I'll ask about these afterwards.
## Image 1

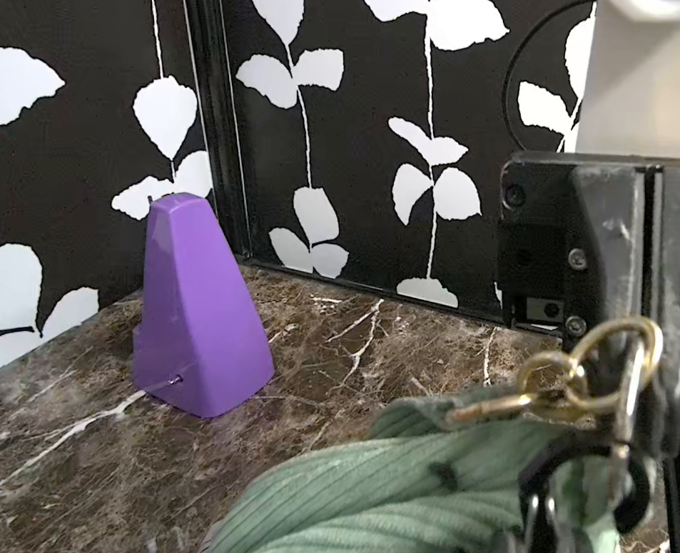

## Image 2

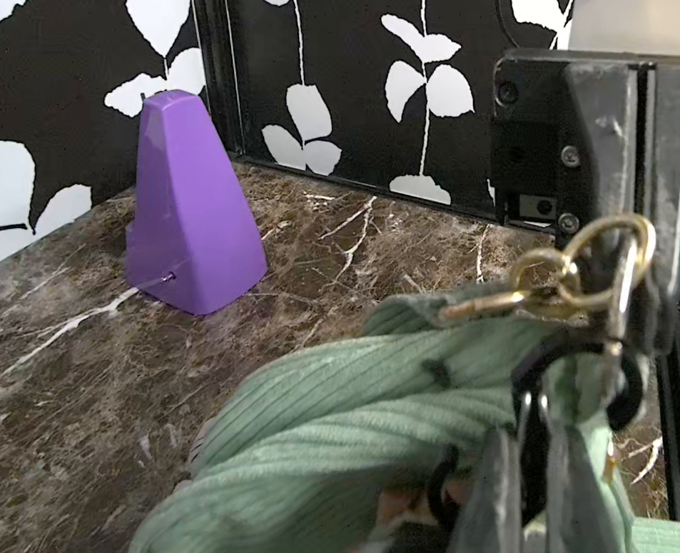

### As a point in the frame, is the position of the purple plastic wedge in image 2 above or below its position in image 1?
Above.

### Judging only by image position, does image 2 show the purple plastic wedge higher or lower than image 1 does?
Higher.

